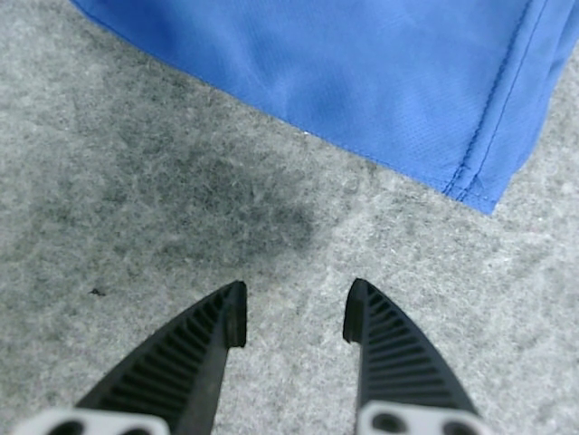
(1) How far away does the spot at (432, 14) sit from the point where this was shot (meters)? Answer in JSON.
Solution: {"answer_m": 0.162}
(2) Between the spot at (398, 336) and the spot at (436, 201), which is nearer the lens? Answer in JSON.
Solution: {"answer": "spot at (398, 336)"}
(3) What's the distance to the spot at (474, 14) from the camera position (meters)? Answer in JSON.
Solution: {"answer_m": 0.163}
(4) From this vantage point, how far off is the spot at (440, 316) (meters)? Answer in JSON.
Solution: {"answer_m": 0.157}
